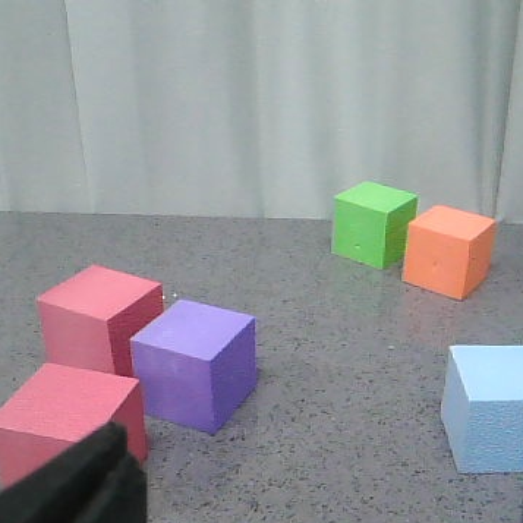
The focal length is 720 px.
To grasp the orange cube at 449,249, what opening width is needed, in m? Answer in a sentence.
The width of the orange cube at 449,249 is 0.082 meters.
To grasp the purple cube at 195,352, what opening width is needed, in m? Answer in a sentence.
The width of the purple cube at 195,352 is 0.089 meters.
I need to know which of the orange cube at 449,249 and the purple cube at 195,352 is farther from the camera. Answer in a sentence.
As for the orange cube at 449,249 and the purple cube at 195,352, the farther away is the orange cube.
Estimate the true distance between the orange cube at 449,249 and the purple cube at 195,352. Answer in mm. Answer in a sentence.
As the crow flies, the orange cube at 449,249 to the purple cube at 195,352 is 269 millimeters.
